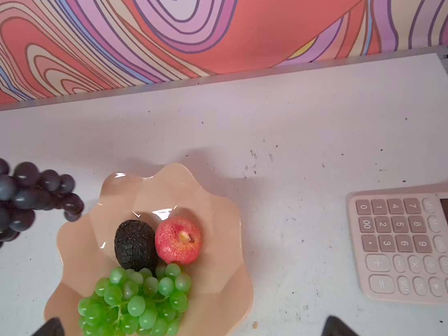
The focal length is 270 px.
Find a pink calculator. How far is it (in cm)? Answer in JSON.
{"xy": [445, 247], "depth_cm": 31.7}
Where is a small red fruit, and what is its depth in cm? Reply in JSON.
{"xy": [178, 236], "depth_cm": 34.6}
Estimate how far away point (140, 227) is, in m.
0.370
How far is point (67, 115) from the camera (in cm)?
56.2
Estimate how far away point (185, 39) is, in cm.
50.2
